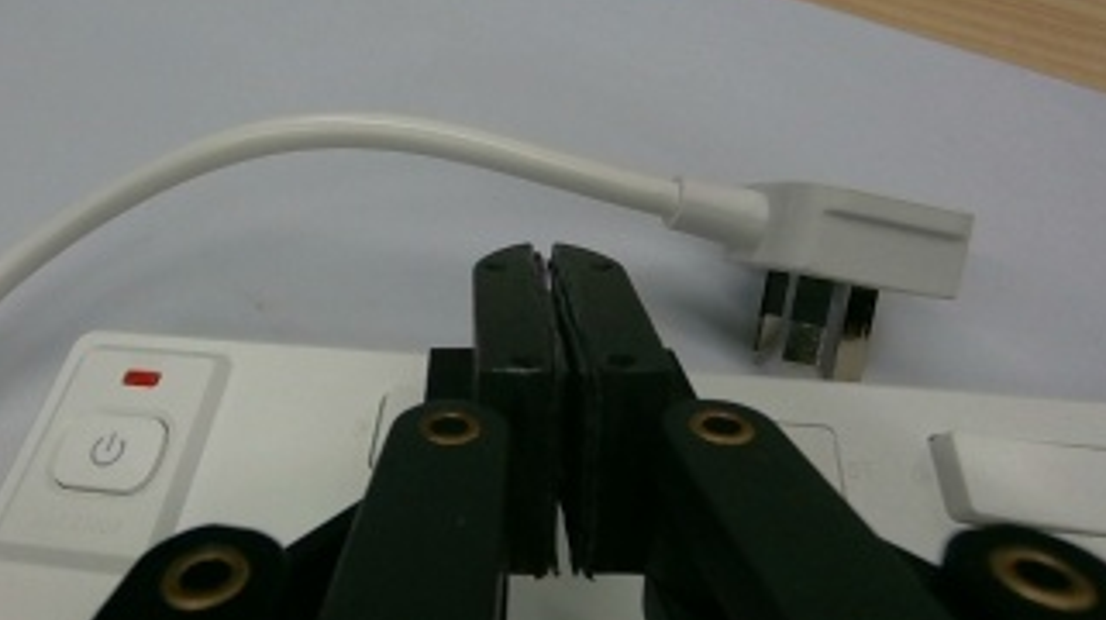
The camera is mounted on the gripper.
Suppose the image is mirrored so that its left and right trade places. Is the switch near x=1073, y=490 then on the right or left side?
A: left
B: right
A
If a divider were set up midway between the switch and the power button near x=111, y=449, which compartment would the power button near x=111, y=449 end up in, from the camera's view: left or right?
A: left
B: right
A
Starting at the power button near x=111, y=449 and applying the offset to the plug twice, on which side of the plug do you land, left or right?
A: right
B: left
A
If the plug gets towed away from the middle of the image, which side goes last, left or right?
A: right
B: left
B
